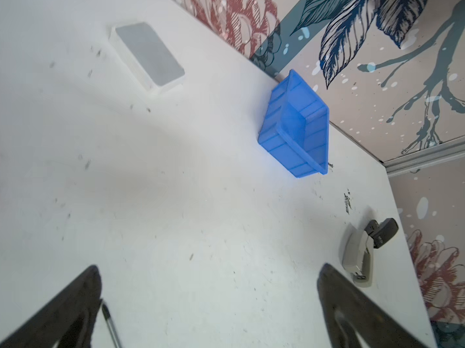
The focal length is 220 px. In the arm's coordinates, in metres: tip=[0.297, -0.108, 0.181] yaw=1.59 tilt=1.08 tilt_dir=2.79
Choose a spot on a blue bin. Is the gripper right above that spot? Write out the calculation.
Blue bin: at (293, 146)
Where the gripper would land: (113, 275)
Offset right in the image ≈ 0.252 m
Offset up in the image ≈ 0.189 m
Image right, in the arm's axes = (cos(yaw), sin(yaw)) = (cos(1.59), sin(1.59)) = (-0.019, 1.000)
Image up, in the arm's axes = (-sin(yaw), cos(yaw)) = (-1.000, -0.019)
Move = offset right × image right + offset up × image up = 0.252 × (-0.019, 1.000) + 0.189 × (-1.000, -0.019) = (-0.194, 0.248) m
Goal = tip + move = (0.297, -0.108) + (-0.194, 0.248) = (0.103, 0.140) m
Length of the move = √((-0.194)² + 0.248²) = 0.315 m
Lined up (within 0.02 m)? 0.315 ≥ 0.02, so no
